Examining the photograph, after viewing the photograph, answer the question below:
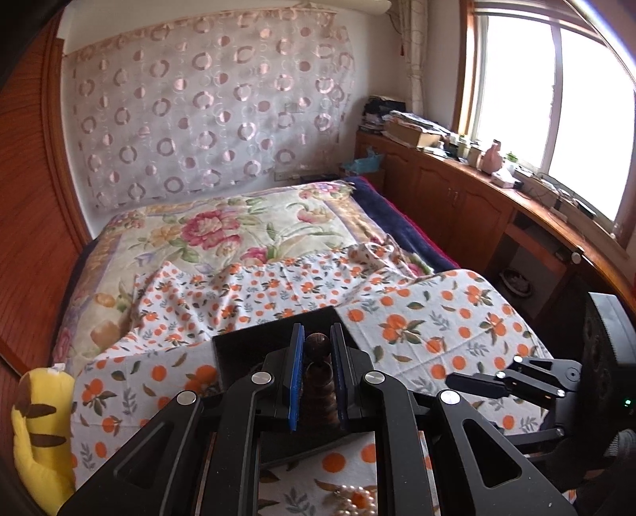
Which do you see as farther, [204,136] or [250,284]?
[204,136]

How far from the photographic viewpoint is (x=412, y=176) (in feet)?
5.034

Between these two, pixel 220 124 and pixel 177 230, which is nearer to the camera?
pixel 177 230

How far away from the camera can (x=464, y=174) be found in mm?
1135

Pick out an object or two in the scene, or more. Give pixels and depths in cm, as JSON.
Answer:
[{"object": "box", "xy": [239, 345], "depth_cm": 22.2}, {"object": "orange-print cloth", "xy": [437, 317], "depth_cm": 30.8}]

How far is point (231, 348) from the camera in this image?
21.8 cm

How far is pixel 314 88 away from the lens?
1.532 metres

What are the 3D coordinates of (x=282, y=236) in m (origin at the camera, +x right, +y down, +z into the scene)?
(-0.133, -0.129, 0.919)

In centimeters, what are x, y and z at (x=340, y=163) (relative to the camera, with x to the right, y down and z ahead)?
(20.3, -95.9, 204.1)

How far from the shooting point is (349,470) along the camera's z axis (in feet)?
0.544

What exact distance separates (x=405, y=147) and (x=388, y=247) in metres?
1.073

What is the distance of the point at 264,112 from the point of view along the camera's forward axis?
154.8 centimetres

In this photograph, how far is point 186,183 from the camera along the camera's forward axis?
5.377 ft

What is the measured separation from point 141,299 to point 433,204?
1.606 m

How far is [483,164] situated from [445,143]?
14.52 inches

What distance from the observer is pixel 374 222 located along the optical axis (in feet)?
3.462

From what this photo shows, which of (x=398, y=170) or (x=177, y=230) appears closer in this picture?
(x=177, y=230)

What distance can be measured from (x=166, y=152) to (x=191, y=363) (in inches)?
71.80
